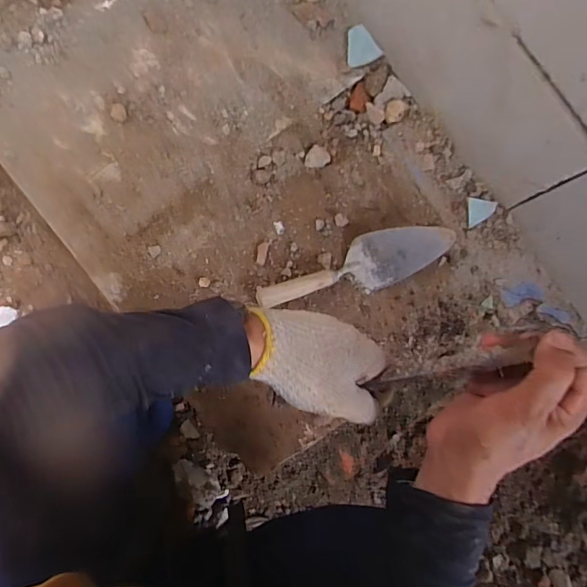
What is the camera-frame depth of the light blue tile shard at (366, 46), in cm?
74.4
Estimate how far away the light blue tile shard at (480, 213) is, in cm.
74.4
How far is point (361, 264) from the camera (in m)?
0.69
